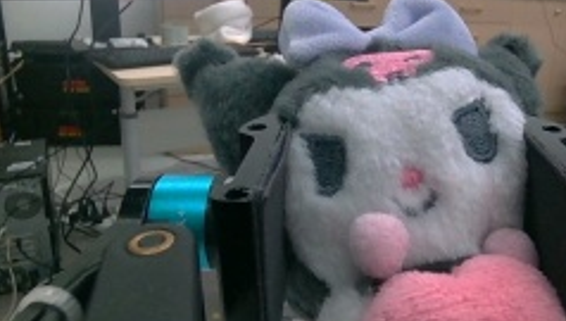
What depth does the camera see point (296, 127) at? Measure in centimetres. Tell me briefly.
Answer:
In camera coordinates, point (296, 127) has a depth of 8.1 centimetres.
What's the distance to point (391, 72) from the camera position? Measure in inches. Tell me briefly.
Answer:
From the viewpoint of this photo, point (391, 72) is 3.1 inches away.
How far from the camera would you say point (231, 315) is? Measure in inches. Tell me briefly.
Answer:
In this image, the depth of point (231, 315) is roughly 3.2 inches.
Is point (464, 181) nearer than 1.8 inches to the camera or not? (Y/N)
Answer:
N
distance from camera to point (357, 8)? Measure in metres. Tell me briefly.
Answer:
Point (357, 8) lies at roughly 2.477 metres from the camera.
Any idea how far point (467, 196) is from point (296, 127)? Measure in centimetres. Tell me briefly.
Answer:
Measured point to point, point (467, 196) and point (296, 127) are 2.8 centimetres apart.
